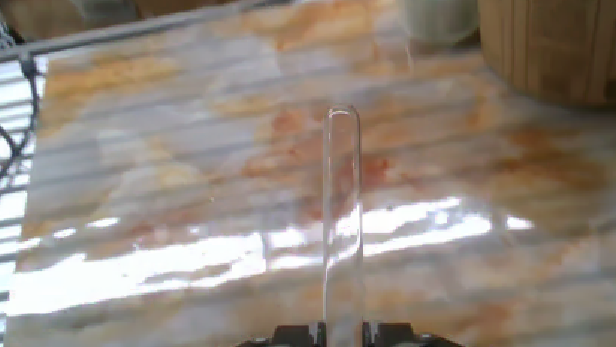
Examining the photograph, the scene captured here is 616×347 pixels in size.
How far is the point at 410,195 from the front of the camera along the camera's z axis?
0.602 m

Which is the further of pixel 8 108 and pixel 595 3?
pixel 8 108

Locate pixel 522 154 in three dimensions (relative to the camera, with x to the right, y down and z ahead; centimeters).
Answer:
(19.5, -1.7, 60.2)

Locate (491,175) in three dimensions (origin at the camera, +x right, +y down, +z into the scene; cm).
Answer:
(16.4, 0.2, 59.6)

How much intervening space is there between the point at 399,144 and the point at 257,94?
16.9 cm

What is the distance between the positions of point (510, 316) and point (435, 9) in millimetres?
316

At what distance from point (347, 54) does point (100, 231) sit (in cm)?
30.5

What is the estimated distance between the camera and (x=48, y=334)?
0.602 m

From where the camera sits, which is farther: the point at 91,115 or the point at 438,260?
the point at 91,115

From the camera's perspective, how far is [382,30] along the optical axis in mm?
731

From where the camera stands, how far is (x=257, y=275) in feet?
1.932

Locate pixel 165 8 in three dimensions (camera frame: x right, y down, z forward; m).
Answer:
(-0.455, -0.529, 2.184)

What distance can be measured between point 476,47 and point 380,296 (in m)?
0.292

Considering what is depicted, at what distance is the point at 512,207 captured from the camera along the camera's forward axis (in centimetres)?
57.3

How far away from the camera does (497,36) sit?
612mm

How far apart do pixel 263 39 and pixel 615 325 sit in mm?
467

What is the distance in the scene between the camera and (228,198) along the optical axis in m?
0.644

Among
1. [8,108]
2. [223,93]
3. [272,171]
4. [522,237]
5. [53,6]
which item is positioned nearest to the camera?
[522,237]

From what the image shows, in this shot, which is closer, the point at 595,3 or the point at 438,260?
the point at 595,3

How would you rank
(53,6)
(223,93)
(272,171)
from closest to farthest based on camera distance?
(272,171) → (223,93) → (53,6)

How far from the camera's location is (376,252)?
577 millimetres

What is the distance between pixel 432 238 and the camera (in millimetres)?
573

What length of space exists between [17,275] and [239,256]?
210mm
